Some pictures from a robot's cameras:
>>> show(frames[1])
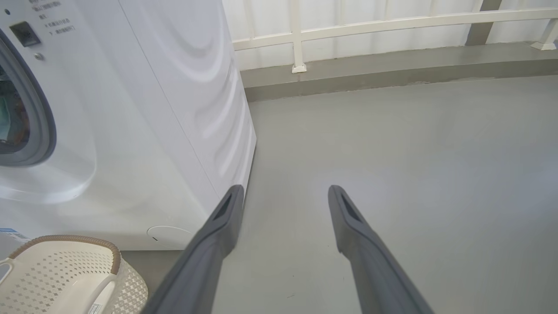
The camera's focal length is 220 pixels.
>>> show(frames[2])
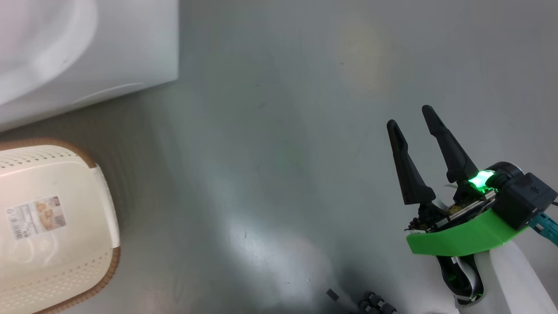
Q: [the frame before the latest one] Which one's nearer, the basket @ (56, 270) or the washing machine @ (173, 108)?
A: The washing machine
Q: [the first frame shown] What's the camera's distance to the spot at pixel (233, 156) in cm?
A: 49.3 centimeters
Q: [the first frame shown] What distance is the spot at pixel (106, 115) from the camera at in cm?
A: 23.3 centimeters
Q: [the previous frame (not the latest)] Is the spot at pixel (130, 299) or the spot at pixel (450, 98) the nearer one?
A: The spot at pixel (130, 299)
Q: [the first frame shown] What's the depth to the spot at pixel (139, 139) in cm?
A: 25.5 centimeters
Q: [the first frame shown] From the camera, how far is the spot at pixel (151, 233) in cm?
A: 41.7 centimeters
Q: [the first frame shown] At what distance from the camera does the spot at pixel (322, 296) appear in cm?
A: 37.0 centimeters
